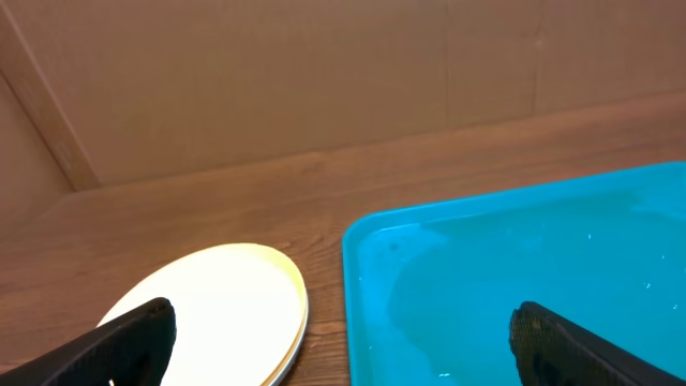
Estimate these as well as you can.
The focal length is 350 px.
Prompt: how far is it the spot at pixel (640, 336) to the cardboard wall @ (321, 74)
In cm, please. No need to be exact.
Response: about 50 cm

Prompt: Please report the distance between the lens and the cardboard wall @ (321, 74). In cm, please. No need to be exact.
Response: about 56 cm

Prompt: What is the distance between the camera and the spot at pixel (43, 117)? In cm, please. No need to be exact.
Response: about 60 cm

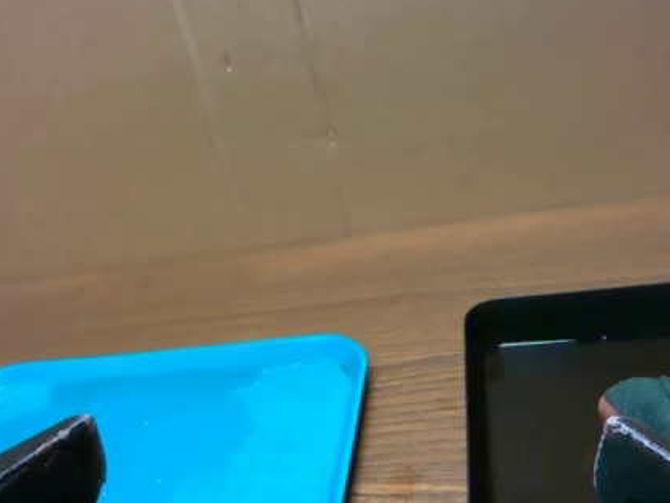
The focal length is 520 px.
Prompt: how far is it the sponge @ (658, 403) to the black tray @ (543, 432)
In cm, please. No need to be exact.
Response: about 7 cm

Prompt: Please report the distance between the lens and the sponge @ (658, 403). In cm, please. No need to be exact.
Response: about 27 cm

Prompt: What is the distance between the camera and the black tray @ (543, 432)? In cm, please. No need to be exact.
Response: about 31 cm

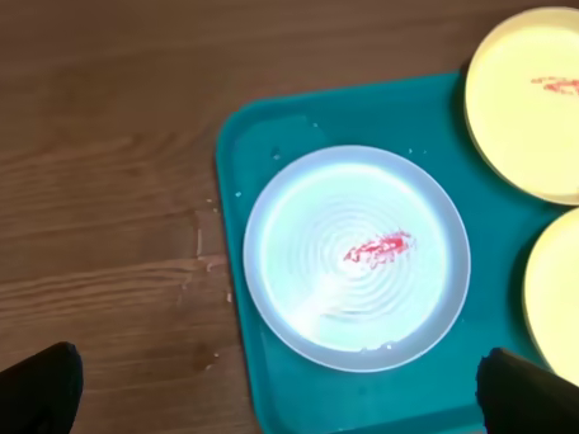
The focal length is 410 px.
Prompt: how far is it the spot at pixel (191, 273) to the blue plate @ (356, 258)
In cm, please. No need to be exact.
Response: about 14 cm

Prompt: Please report the distance between the lens and the spot at pixel (471, 218). In cm, please. No need to be exact.
Response: about 37 cm

Prompt: What is the distance between the camera and the spot at pixel (446, 367)? In cm, please. No need to be exact.
Response: about 34 cm

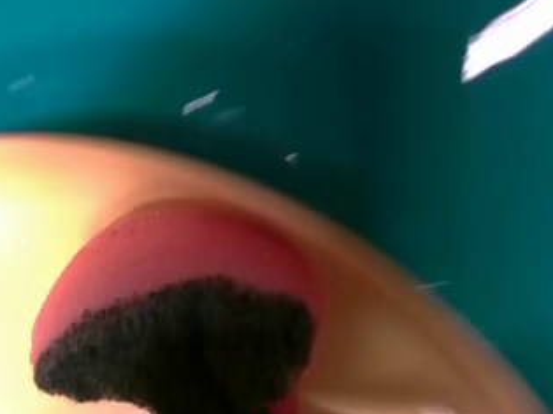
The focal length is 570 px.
Prompt: how far is it the tray @ (394, 62) to the spot at pixel (480, 311)
In cm, please. No need to be exact.
Response: about 4 cm

Prompt: Please report the distance between the lens and the tray @ (394, 62). In cm, please. No need to be exact.
Response: about 10 cm

Prompt: What is the distance between the camera and the spot at pixel (443, 118)? In cm, please. No need to be exact.
Response: about 10 cm

